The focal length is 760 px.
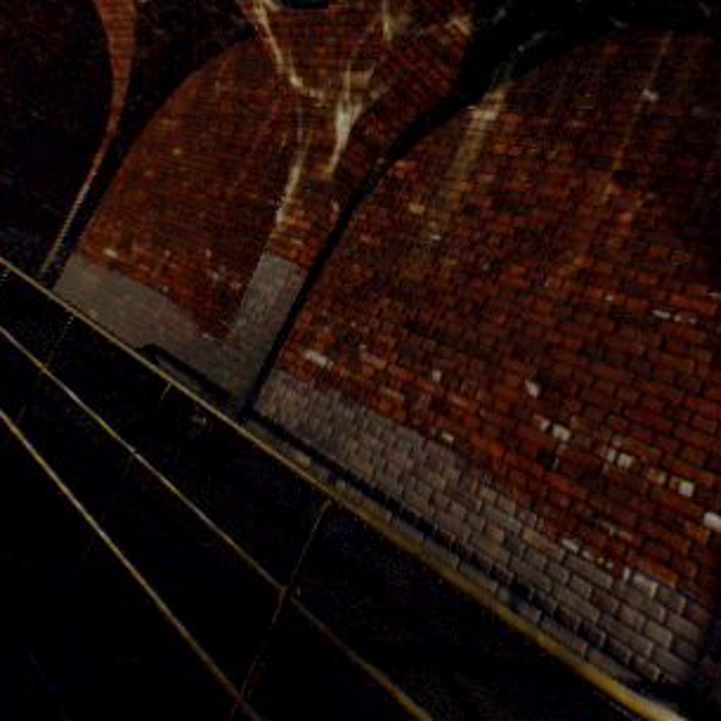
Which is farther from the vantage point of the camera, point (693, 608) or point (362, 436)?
point (362, 436)

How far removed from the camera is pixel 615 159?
505 centimetres

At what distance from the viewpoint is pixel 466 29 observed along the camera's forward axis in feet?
18.6

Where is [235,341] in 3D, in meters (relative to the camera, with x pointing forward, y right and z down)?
(6.93, -1.12, -0.21)

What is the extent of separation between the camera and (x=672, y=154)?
478 cm

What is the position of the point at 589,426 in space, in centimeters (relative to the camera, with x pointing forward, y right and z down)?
(470, 141, 37)

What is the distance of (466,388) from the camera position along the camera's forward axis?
537cm

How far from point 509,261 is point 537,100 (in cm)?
137

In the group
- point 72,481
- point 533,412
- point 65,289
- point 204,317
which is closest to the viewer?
point 533,412

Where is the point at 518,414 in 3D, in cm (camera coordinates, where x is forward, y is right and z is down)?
(505, 105, 32)

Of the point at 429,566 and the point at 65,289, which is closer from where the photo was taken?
the point at 429,566

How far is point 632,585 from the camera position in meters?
4.33

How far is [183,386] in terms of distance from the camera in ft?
12.1

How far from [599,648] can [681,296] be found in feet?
6.64

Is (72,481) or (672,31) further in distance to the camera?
(72,481)

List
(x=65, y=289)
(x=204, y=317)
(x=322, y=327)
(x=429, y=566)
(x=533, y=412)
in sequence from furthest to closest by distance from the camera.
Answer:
1. (x=65, y=289)
2. (x=204, y=317)
3. (x=322, y=327)
4. (x=533, y=412)
5. (x=429, y=566)

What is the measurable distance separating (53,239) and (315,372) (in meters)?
5.51

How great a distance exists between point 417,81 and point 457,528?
3.58 meters

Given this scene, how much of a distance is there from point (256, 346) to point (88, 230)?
4528 millimetres

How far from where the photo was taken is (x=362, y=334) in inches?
243

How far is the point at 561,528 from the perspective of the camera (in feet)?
15.3

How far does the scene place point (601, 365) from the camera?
475 cm

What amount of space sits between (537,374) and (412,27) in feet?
9.44
